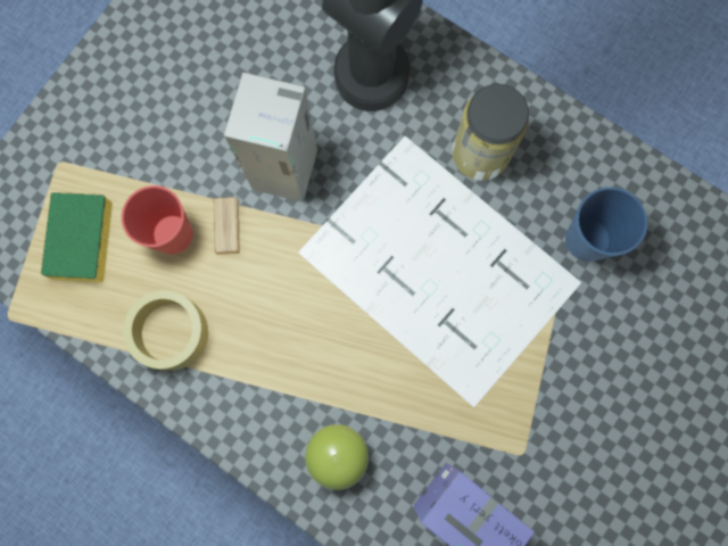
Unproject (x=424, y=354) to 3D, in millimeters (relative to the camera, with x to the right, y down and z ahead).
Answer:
(77, 103, 1011)

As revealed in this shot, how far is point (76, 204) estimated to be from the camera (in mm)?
1010

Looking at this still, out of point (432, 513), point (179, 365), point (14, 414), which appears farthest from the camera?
point (14, 414)

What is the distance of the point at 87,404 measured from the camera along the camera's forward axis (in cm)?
168.9

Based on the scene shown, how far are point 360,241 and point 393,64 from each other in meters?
0.229

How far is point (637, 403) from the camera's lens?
100.0 centimetres

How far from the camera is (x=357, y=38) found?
0.892 metres

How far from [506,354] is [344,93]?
1.303 ft

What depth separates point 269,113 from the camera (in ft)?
2.776

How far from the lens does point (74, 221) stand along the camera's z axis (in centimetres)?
100.6

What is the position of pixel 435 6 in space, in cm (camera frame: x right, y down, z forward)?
(16.4, -61.6, 184.2)

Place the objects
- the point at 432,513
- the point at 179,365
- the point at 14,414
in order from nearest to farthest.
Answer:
the point at 432,513, the point at 179,365, the point at 14,414

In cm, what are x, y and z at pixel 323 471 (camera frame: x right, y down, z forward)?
(-4.7, 23.1, 92.3)

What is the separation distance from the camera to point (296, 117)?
0.846 metres

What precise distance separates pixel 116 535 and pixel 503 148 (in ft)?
3.957

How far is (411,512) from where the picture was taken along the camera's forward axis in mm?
979

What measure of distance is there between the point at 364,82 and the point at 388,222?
0.183m

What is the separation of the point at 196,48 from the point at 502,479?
2.292 feet

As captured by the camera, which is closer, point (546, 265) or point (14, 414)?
point (546, 265)

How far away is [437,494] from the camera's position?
0.865 metres

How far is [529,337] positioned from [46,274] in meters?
0.618
